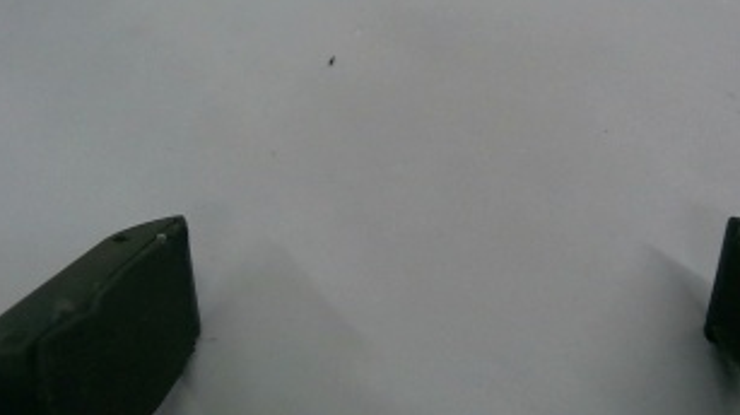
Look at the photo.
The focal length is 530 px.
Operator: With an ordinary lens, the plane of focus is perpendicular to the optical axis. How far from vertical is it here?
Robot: 64°.
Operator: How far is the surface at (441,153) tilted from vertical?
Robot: 90°.
